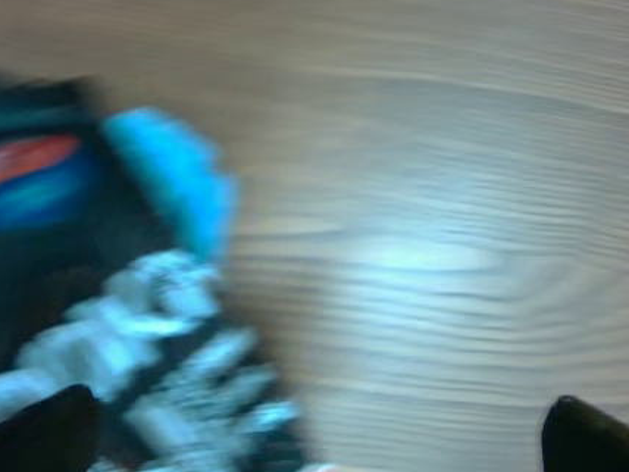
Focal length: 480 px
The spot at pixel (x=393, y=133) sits 25.9 centimetres from the camera.
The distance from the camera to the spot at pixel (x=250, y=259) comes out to 25.0 centimetres.
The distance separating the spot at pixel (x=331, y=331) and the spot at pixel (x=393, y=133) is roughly 11.2 centimetres.
